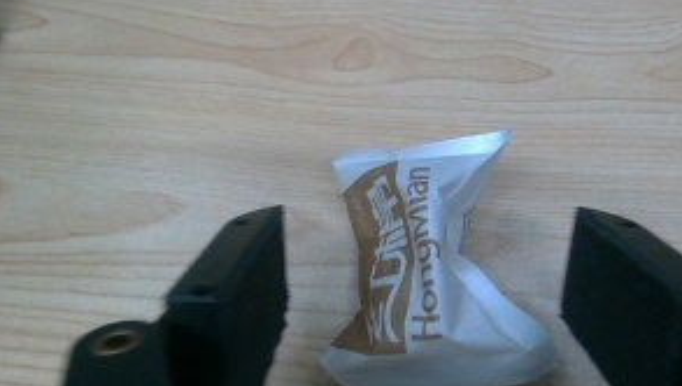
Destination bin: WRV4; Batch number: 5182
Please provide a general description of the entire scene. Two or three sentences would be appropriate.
A crinkled white and brown packet printed with the word "HongMian" lies on a pale surface with a wood-grain pattern. Two dark, blurred gripper jaws are visible at the lower left and right, on either side of the packet.
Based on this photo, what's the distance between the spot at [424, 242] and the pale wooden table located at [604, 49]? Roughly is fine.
4 in.
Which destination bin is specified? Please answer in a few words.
Bin WRV4
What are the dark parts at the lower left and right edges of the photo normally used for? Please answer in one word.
Gripping
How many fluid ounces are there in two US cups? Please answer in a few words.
16 US fluid ounces
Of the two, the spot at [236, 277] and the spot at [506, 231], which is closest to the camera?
The spot at [236, 277].
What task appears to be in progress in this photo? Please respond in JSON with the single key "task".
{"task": "picking up a small packet from a wooden surface"}
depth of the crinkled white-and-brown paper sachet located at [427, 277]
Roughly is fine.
4 in.
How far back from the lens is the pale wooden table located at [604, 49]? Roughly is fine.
6 in.
